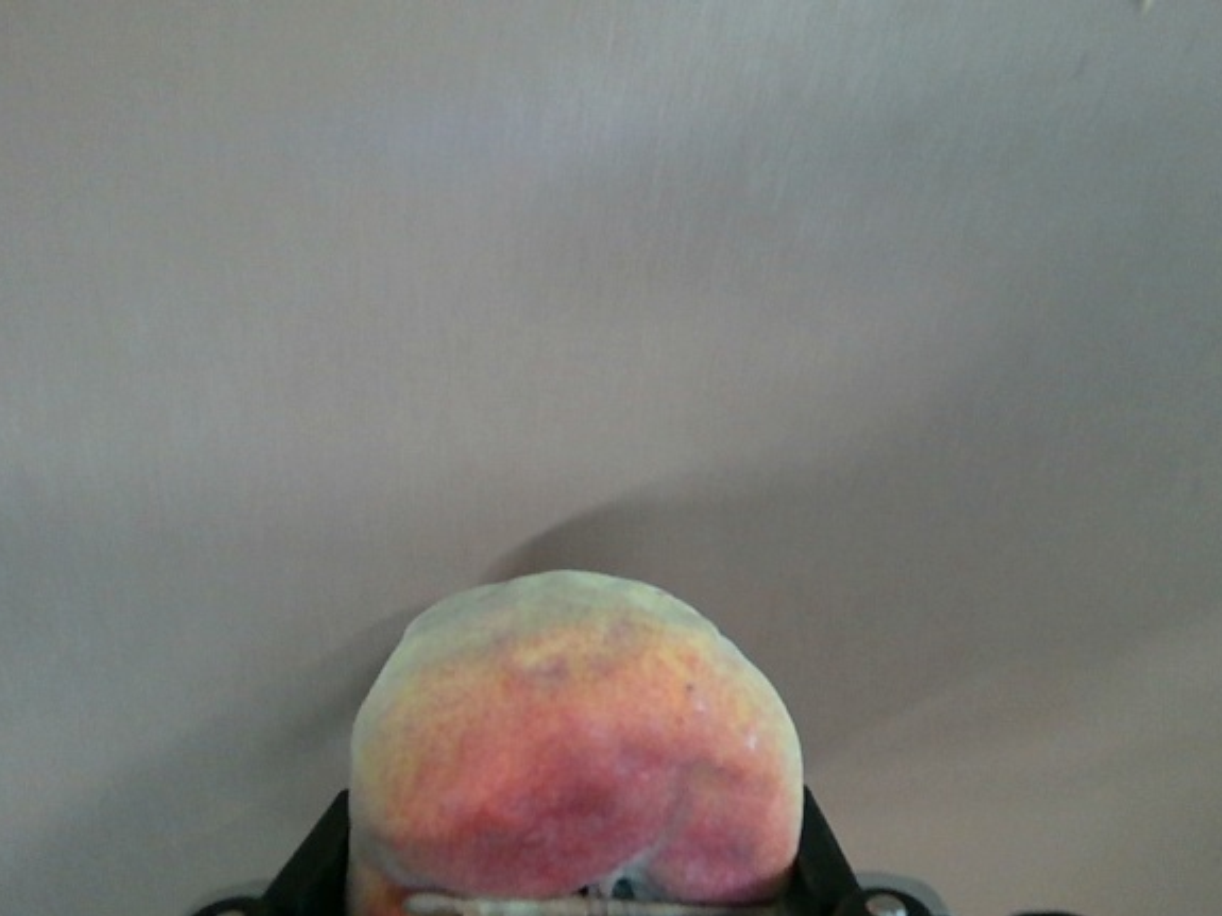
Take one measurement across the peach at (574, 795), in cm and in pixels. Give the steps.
Physical span ~ 6.4 cm
Opposite edges: (351, 795), (800, 795)
Span in pixels = 800 - 351 = 449 px
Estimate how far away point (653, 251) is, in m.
0.159
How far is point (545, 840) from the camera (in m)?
0.106
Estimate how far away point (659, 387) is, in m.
0.166
